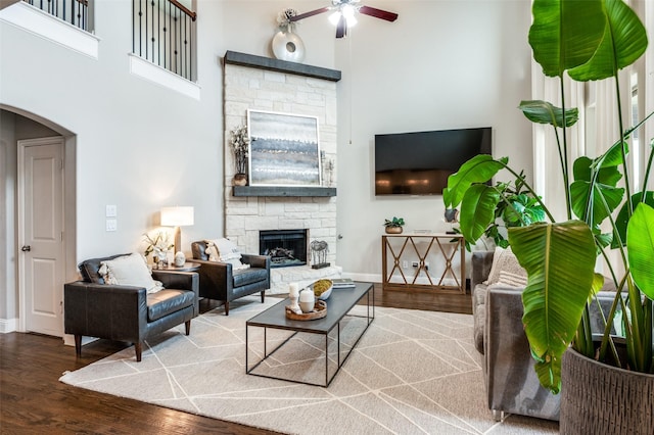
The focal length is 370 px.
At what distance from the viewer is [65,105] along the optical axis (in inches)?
131

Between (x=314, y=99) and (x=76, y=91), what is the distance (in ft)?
11.6

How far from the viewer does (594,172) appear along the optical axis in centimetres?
143

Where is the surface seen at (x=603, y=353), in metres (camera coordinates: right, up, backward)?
(1.00, -0.49, -1.32)

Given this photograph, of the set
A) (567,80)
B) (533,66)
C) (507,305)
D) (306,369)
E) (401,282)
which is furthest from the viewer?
(401,282)

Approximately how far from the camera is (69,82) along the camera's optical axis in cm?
338

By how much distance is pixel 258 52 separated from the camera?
5.89 metres

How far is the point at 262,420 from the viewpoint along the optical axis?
2.17m

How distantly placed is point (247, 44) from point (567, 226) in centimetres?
583

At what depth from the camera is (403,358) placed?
3027mm

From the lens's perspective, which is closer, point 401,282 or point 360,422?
point 360,422

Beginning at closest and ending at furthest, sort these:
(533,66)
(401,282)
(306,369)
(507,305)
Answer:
(507,305) → (306,369) → (533,66) → (401,282)

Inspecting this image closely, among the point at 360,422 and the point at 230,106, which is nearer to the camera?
the point at 360,422

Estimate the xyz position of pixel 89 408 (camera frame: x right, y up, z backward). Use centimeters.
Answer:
(-150, -121, -231)

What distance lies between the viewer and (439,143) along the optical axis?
228 inches

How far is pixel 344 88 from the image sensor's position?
20.9 feet

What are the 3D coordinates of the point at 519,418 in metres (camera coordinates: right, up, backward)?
(1.16, -1.20, -2.19)

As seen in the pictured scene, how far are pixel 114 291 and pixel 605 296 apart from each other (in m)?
3.40

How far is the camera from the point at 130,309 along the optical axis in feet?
9.68

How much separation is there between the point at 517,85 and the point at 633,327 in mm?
5168

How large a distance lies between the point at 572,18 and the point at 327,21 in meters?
5.78

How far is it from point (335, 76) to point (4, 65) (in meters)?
4.42

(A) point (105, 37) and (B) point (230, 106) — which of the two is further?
(B) point (230, 106)
